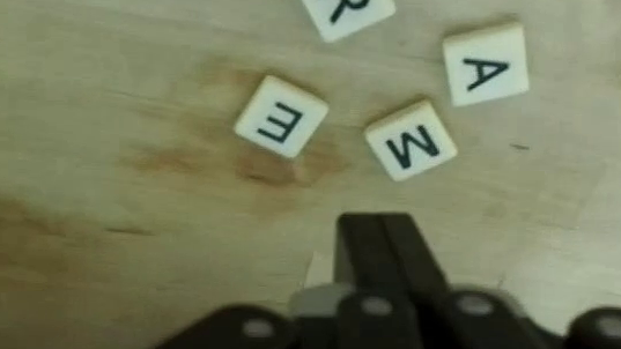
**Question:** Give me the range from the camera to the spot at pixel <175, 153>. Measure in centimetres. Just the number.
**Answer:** 23.2

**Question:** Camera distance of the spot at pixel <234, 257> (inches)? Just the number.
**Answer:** 10.1

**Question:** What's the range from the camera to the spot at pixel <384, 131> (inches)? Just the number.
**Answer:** 9.0

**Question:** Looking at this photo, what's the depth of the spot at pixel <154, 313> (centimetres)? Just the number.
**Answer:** 27.1

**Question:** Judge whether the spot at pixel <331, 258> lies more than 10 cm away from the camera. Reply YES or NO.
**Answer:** YES.

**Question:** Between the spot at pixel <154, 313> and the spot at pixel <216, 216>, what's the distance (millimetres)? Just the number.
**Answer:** 47

